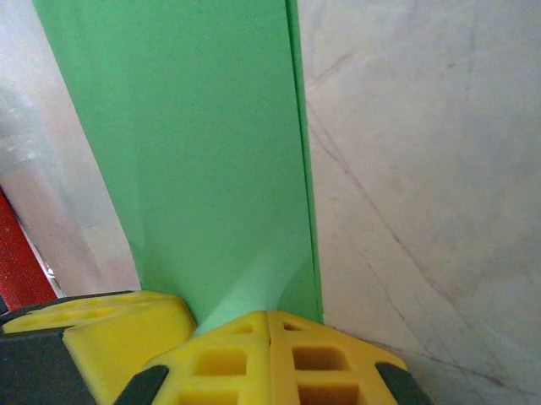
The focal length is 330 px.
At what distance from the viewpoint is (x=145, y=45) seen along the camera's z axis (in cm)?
9.0

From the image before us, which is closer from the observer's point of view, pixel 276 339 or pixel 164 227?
pixel 276 339

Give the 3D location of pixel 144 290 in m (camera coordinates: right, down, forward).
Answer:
(-0.051, 0.037, 0.140)

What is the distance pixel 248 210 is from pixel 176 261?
52mm

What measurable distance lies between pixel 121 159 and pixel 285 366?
9.7cm

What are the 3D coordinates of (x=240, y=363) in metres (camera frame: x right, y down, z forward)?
(-0.006, 0.034, 0.071)

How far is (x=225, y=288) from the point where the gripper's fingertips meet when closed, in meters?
0.021

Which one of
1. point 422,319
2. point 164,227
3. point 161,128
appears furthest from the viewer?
point 164,227

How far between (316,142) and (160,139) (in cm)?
5.8

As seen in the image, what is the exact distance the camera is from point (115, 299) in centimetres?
13.3

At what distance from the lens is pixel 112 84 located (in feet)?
0.358

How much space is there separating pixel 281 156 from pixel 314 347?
0.042 meters

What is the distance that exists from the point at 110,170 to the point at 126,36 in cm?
5.7

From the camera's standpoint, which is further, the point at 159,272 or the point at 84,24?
the point at 159,272

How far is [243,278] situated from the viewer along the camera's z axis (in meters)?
0.097

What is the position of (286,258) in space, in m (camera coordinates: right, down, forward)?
(0.005, 0.013, 0.081)

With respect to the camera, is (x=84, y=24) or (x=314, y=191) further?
(x=84, y=24)

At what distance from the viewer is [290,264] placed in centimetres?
8.1

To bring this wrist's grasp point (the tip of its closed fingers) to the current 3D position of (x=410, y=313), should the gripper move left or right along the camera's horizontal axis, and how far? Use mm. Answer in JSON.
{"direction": "right", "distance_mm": 27}

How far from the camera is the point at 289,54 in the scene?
0.062 m

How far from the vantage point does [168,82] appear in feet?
0.294

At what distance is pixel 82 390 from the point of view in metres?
0.100

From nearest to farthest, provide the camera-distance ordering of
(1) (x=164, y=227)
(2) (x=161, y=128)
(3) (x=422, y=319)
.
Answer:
(3) (x=422, y=319), (2) (x=161, y=128), (1) (x=164, y=227)

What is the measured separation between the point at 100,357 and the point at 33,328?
2.9 cm

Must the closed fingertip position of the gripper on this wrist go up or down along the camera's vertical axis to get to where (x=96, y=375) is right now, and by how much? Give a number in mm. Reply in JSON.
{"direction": "down", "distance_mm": 18}

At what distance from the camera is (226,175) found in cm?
8.6

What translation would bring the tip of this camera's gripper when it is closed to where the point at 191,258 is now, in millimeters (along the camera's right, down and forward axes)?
(-27, -16, 21)
